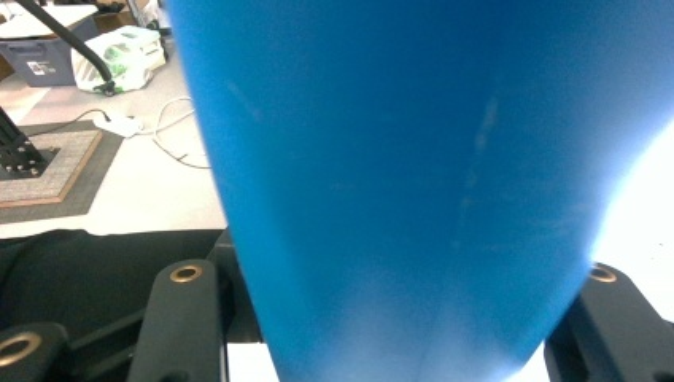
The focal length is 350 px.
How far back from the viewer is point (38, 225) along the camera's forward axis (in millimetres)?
1493

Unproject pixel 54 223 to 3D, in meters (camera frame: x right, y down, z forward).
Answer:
(-1.223, 0.143, 1.488)

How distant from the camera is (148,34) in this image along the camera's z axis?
2930 millimetres

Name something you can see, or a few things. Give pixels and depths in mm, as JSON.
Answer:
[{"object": "blue bottle", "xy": [398, 174], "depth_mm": 43}]

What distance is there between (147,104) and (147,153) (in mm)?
640

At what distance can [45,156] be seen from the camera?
1899 millimetres

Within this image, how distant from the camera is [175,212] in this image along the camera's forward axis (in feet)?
4.781

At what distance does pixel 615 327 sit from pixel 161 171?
1877 millimetres

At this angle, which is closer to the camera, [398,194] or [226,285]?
[398,194]

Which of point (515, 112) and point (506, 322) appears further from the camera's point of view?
point (506, 322)

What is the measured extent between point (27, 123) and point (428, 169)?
3013mm

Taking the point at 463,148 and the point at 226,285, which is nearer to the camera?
the point at 463,148

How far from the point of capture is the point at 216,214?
4.669ft

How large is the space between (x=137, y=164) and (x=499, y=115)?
2009 mm

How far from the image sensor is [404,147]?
4.1cm

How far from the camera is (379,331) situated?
61 mm

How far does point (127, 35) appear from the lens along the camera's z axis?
2.826 m

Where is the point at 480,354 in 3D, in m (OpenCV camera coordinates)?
(0.028, 0.032, 0.067)
